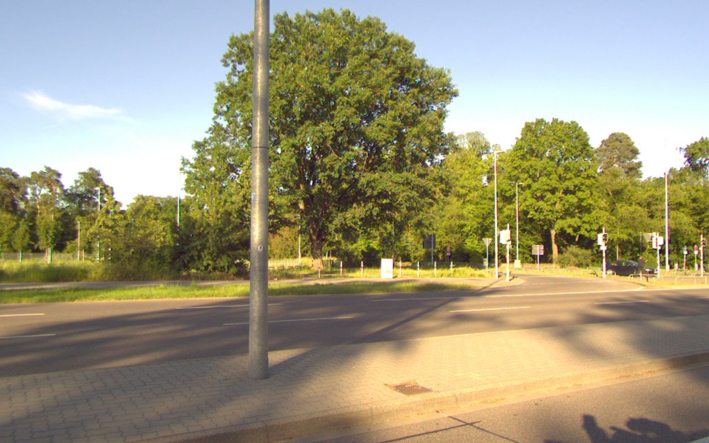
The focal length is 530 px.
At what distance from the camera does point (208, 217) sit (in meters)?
28.4

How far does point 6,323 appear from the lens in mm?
9113

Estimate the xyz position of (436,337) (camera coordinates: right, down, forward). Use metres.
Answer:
(1.16, 1.62, 7.75)

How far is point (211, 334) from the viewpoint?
833 centimetres

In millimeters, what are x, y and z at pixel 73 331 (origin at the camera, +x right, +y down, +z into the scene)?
(-4532, 1706, 8254)

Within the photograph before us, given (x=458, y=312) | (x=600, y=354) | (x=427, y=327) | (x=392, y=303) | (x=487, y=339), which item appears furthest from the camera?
(x=392, y=303)

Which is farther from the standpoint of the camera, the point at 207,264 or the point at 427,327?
the point at 207,264

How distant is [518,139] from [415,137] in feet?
155

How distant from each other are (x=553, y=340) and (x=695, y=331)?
10.1 ft

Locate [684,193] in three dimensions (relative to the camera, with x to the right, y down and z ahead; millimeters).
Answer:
(47992, -3822, 82332)

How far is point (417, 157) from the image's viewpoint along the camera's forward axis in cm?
4174

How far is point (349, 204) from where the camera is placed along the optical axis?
147 ft

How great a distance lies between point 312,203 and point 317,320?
37.1 meters

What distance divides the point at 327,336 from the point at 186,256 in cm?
1942

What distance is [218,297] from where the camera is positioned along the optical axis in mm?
15589

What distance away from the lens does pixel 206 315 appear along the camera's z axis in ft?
35.3

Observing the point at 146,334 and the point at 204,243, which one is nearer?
the point at 146,334

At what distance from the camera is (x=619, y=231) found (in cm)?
7789

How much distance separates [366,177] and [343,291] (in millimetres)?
21315

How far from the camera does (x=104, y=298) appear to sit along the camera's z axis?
48.1 ft

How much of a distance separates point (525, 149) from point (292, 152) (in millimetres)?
51943

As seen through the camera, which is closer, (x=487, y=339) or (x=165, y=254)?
(x=487, y=339)

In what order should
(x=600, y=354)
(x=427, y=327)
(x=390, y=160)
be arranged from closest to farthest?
(x=600, y=354) → (x=427, y=327) → (x=390, y=160)
